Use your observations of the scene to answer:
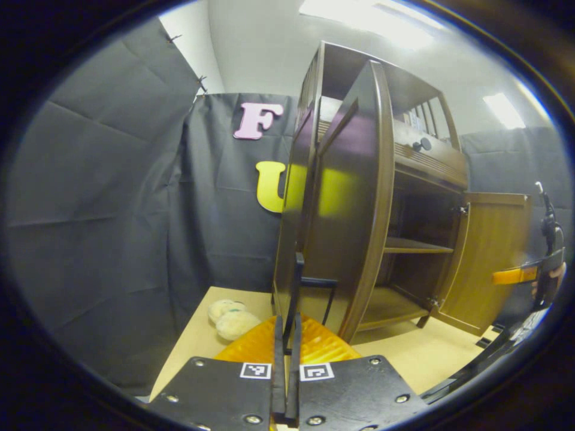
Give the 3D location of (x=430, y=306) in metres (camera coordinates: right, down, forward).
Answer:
(0.531, 0.376, 0.478)

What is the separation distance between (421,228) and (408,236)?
8.6 centimetres

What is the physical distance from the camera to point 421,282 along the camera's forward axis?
0.579 metres

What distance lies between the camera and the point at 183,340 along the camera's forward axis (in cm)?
42.5

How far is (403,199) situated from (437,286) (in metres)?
0.481

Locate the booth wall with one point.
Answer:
(99, 209)

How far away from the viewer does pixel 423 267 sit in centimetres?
59.4

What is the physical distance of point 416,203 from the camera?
700 millimetres

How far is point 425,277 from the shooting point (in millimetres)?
567

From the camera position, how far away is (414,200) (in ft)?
2.357

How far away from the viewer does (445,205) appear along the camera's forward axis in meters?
0.528

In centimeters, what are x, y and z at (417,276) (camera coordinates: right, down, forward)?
(53.2, 27.8, 61.7)

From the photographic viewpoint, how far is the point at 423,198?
0.660m

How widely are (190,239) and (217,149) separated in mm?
496

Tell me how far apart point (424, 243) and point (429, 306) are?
283 millimetres
